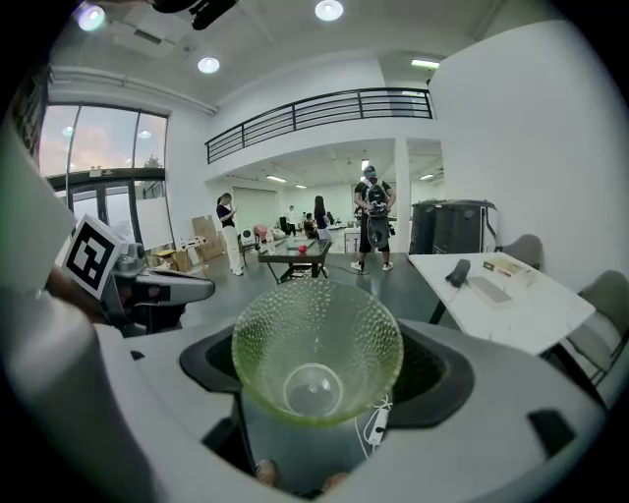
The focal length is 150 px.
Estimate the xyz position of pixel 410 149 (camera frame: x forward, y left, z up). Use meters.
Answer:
(2.918, -2.217, 2.398)

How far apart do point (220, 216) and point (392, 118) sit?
388.8cm

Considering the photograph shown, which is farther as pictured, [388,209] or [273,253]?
[388,209]

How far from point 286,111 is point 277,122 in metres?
0.357

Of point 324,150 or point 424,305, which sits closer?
point 424,305

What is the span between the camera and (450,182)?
2.051 meters

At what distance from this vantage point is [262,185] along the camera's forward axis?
6.085 m

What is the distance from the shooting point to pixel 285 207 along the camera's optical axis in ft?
21.095

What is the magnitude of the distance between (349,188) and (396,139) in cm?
326.1

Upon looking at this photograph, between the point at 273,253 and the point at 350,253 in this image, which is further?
the point at 350,253

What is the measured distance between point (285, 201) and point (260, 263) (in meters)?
4.004

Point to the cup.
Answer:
[316, 344]

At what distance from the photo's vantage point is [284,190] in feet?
20.454

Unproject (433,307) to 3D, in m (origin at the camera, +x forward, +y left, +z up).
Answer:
(1.272, -1.198, -0.628)

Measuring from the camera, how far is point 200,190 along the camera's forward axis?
12.077 feet

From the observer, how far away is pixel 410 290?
163.7 centimetres

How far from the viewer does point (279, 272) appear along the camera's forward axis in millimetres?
2609

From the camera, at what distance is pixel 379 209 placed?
1.815 m
